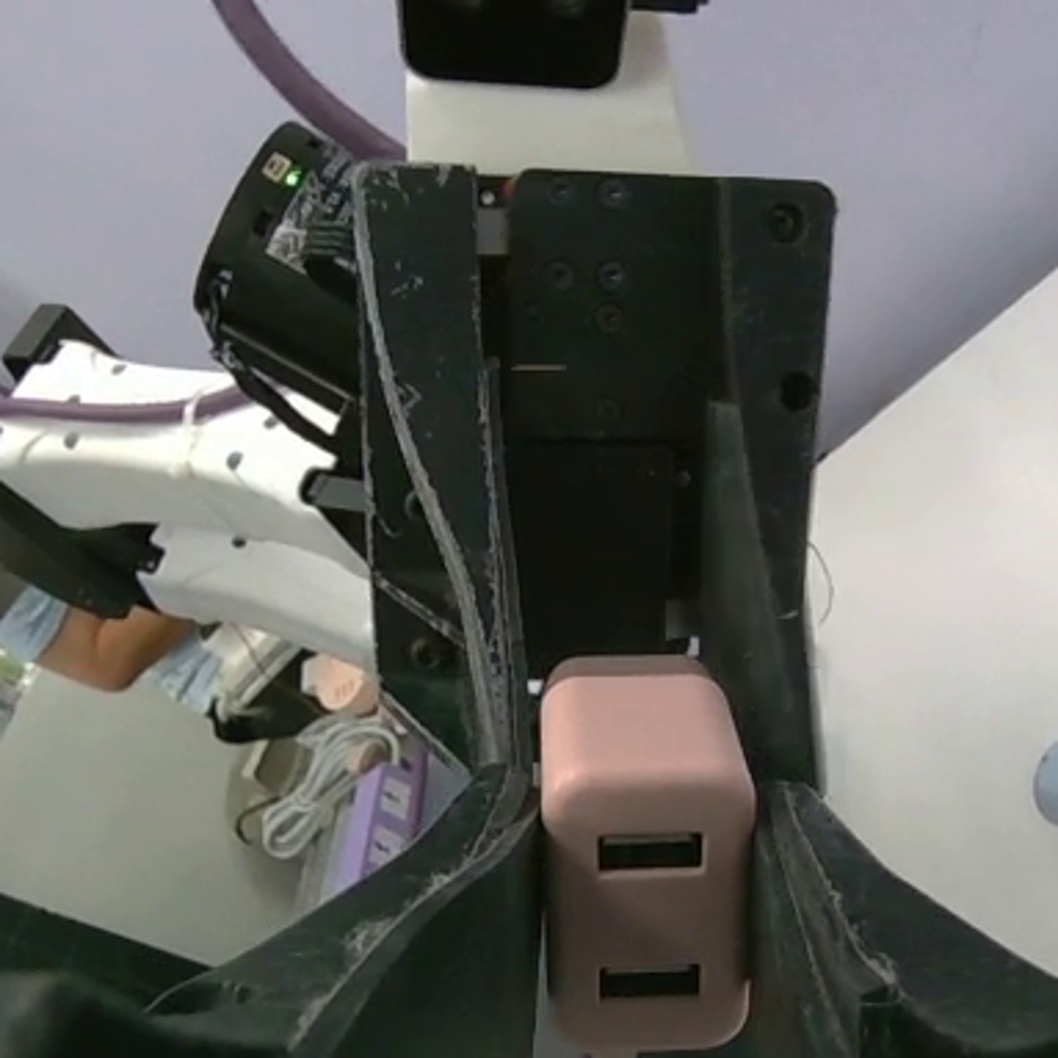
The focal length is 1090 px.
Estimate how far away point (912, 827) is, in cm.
50.6
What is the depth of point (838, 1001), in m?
0.081
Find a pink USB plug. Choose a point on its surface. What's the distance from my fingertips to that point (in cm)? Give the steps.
Where the fingertips would meet: at (651, 790), depth ≈ 14.9 cm
Pink USB plug: at (650, 794), depth ≈ 12.4 cm
Forward = object depth − fingertip depth = 12.4 − 14.9 = -2.5 cm
Right of the fingertips ≈ 0.0 cm
Down from the fingertips ≈ -0.3 cm
Distance = √(forward² + right² + down²) = √((-2.5)² + 0.0² + (-0.3)²) = 2.5 cm
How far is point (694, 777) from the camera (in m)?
0.125
